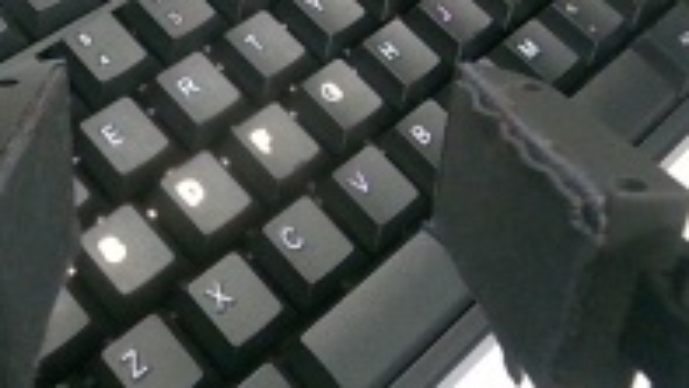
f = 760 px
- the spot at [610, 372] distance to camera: 89 mm.
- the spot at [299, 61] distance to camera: 162 mm.
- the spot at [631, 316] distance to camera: 86 mm.
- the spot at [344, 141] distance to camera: 157 mm.
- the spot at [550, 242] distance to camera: 90 mm.
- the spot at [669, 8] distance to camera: 204 mm.
